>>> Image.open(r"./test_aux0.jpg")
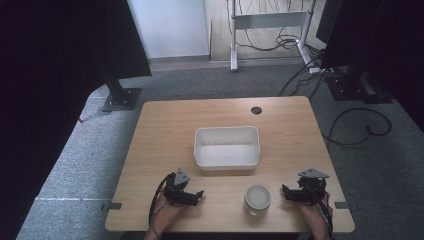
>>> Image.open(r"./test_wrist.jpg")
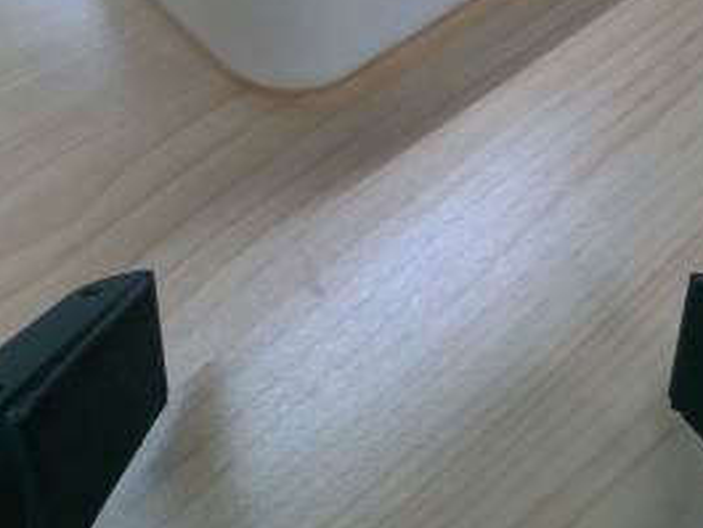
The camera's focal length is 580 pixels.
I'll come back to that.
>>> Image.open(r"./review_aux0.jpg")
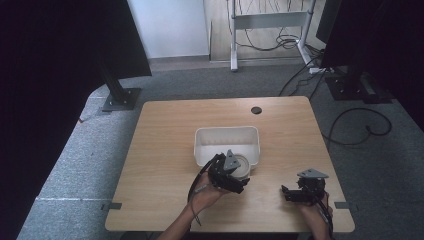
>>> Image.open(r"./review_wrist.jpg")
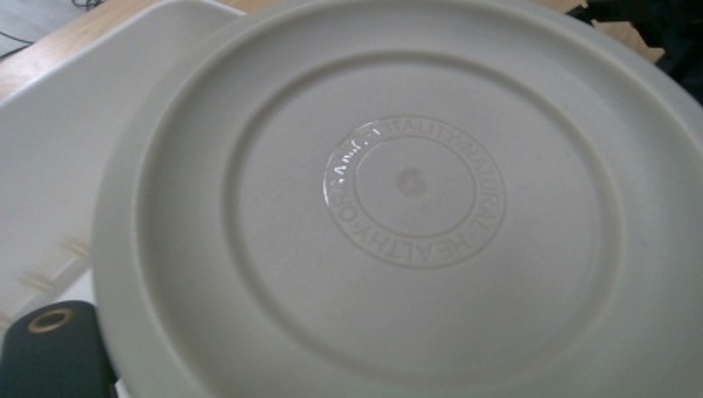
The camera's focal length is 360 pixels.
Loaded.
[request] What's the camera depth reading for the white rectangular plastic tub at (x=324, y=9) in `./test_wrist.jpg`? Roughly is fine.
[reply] ~119 millimeters
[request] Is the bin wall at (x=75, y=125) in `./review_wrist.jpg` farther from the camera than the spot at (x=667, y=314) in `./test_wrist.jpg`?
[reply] yes
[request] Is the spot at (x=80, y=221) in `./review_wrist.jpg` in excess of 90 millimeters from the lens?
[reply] yes
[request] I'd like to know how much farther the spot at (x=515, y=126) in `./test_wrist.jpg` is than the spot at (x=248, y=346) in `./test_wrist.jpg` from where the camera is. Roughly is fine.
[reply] ~23 millimeters
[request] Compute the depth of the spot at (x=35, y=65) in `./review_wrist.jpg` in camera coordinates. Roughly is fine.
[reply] ~331 millimeters
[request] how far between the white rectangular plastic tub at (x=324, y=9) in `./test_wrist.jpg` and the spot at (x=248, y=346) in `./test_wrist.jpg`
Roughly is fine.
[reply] ~71 millimeters
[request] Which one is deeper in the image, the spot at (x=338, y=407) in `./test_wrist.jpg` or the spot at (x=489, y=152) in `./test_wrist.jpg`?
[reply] the spot at (x=489, y=152) in `./test_wrist.jpg`
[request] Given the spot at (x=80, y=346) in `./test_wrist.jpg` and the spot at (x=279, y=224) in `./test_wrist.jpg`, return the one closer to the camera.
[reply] the spot at (x=80, y=346) in `./test_wrist.jpg`
